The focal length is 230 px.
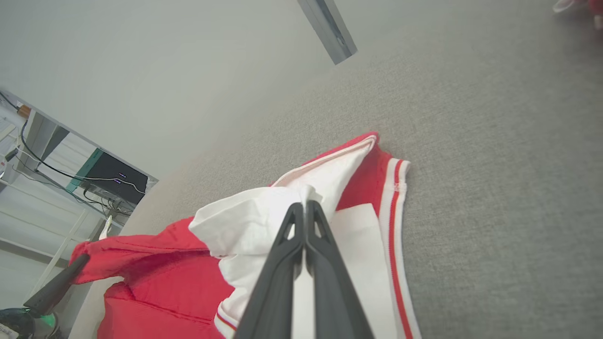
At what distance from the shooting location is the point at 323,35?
1.874ft

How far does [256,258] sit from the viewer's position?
17.3 cm

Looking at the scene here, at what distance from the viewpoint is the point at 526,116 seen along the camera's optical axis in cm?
13.5

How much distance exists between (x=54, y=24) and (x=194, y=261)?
33.99 inches

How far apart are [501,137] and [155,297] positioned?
0.364 metres

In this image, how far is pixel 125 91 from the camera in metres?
0.752

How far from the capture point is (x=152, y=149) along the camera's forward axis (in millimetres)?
954

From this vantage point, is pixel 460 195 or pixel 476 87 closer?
pixel 460 195

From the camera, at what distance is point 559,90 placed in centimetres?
13.2

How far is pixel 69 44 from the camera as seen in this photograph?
645mm

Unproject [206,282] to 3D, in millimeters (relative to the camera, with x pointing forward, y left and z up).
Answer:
(229, 95, -95)

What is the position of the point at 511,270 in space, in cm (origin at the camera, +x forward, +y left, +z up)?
(10.6, -9.9, -3.9)

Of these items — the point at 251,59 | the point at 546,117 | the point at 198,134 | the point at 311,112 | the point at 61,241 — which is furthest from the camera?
the point at 61,241

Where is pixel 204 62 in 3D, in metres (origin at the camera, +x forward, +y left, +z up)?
(0.656, 0.280, 0.358)

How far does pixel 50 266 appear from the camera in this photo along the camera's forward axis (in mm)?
1824

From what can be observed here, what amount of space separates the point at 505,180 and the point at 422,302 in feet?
0.267

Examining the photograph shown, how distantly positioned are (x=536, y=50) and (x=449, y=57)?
0.058 meters

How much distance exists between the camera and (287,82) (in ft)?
2.207

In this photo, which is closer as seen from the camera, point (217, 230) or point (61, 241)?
point (217, 230)

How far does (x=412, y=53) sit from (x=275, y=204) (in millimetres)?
209

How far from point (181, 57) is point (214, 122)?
0.721 feet

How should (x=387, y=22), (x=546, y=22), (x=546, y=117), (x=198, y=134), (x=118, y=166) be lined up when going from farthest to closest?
(x=118, y=166) → (x=198, y=134) → (x=387, y=22) → (x=546, y=22) → (x=546, y=117)

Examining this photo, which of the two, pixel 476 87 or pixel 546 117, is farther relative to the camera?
pixel 476 87
